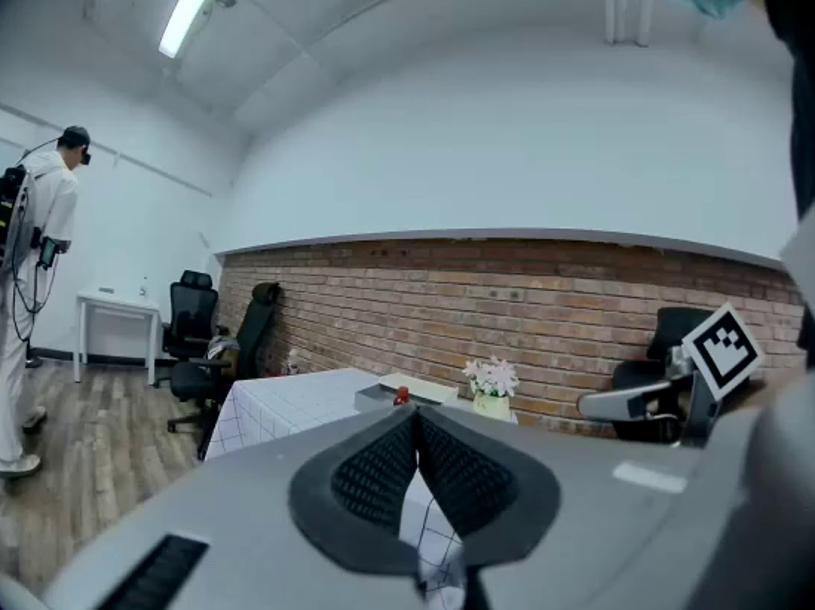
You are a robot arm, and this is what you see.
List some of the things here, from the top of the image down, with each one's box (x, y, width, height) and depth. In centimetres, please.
gray tray: [353, 384, 85, 29]; 71.3 cm
white flower pot: [474, 393, 37, 29]; 67.9 cm

